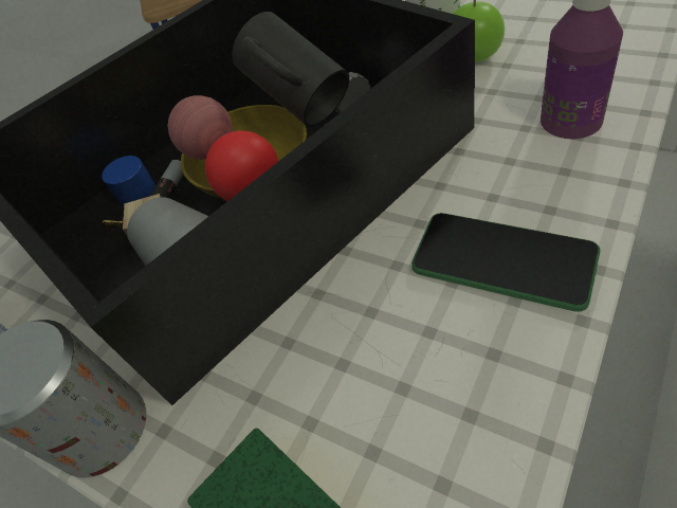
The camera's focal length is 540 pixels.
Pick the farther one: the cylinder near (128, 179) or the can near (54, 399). cylinder
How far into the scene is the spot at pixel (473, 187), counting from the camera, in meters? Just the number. 0.516
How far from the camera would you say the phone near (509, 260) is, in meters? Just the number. 0.446
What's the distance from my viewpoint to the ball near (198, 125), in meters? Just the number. 0.467
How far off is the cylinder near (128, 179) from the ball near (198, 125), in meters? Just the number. 0.141
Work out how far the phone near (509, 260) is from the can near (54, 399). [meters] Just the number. 0.345
